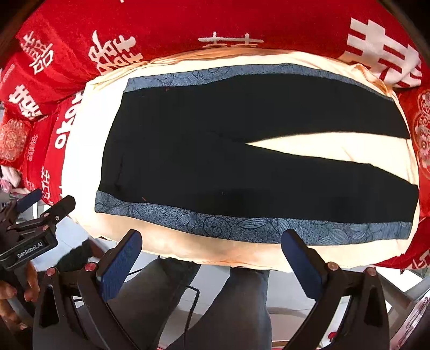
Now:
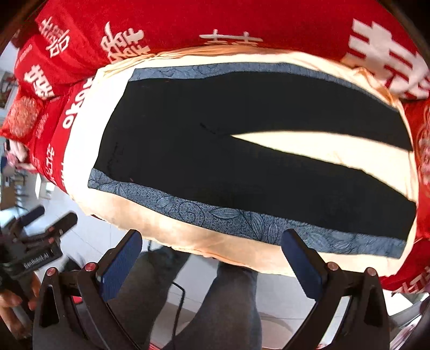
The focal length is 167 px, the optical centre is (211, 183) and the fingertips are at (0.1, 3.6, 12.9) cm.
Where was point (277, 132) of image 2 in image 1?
[289, 136]
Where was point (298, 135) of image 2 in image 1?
[308, 137]
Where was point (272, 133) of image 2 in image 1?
[283, 138]
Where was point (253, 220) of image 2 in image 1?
[280, 225]
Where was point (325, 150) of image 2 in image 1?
[335, 149]
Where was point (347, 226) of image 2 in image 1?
[361, 218]
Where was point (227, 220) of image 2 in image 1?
[254, 229]
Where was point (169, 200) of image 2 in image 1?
[190, 216]
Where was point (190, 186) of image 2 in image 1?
[203, 198]
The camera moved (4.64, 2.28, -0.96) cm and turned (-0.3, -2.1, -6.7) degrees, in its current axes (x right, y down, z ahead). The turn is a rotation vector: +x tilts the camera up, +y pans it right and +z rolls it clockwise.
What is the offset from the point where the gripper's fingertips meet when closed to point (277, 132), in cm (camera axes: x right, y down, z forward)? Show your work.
Same point in image 1: (289, 136)
Lens distortion: too large to triangulate
Depth by eye ≈ 27.7 cm
Right of the camera ≈ 12.2 cm
Down from the camera ≈ -9.4 cm
From the fingertips = (right, down, depth) - fingertips = (12.2, -9.4, 27.7) - (0.1, 3.6, 12.9) = (12.1, -13.0, 14.8) cm
Between the fingers? no
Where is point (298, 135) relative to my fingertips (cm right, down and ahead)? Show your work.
Same point in image 1: (308, 137)
Lens distortion: too large to triangulate
Depth by eye ≈ 26.6 cm
Right of the camera ≈ 16.0 cm
Down from the camera ≈ -8.9 cm
From the fingertips = (right, down, depth) - fingertips = (16.0, -8.9, 26.6) - (0.1, 3.6, 12.9) = (15.9, -12.5, 13.7) cm
Between the fingers? no
